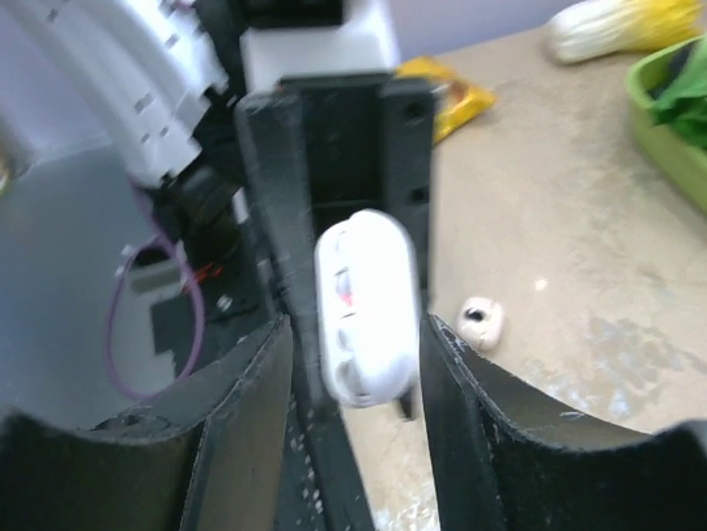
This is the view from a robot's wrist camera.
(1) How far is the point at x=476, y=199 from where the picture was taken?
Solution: Approximately 0.616 metres
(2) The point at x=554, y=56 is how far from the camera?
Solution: Approximately 0.750 metres
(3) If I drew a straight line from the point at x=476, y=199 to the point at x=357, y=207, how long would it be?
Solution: Approximately 0.422 metres
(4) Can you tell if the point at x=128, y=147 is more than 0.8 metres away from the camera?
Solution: No
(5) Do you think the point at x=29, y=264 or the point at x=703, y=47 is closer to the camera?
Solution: The point at x=703, y=47
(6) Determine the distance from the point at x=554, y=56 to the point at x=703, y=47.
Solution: Approximately 0.266 metres
